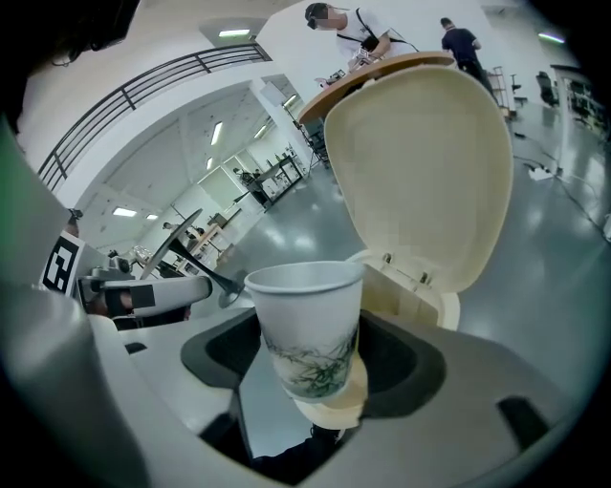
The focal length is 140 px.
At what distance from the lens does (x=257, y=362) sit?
65.7cm

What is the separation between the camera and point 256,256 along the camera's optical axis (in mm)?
1531

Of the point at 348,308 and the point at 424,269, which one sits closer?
the point at 348,308

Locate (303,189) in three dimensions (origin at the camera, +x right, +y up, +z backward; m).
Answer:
(-0.032, 0.868, -2.220)

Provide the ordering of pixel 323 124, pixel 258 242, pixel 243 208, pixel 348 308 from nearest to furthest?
pixel 348 308, pixel 258 242, pixel 323 124, pixel 243 208

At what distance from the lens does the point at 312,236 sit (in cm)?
118.0

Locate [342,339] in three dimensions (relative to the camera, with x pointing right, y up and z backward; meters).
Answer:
(0.029, -0.075, -0.099)

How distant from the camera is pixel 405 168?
0.338 feet

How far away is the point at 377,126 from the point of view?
3.70 inches

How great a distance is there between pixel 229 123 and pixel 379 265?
5.49 metres

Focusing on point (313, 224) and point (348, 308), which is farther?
point (313, 224)

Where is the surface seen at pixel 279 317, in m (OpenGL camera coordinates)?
(-0.019, -0.053, -0.097)

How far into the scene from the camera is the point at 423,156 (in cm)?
8.3

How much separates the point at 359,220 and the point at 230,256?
87.19 inches

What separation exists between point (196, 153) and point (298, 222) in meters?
4.74

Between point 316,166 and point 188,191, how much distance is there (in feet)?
19.51

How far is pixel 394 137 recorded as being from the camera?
3.53 inches

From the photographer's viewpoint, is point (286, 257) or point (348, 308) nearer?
point (348, 308)

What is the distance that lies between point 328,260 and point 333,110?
825mm

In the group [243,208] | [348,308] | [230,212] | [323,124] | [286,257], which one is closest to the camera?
[348,308]

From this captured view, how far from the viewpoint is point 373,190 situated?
0.521 feet

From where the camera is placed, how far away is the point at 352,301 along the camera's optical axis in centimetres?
9.9

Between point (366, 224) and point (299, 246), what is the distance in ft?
3.21
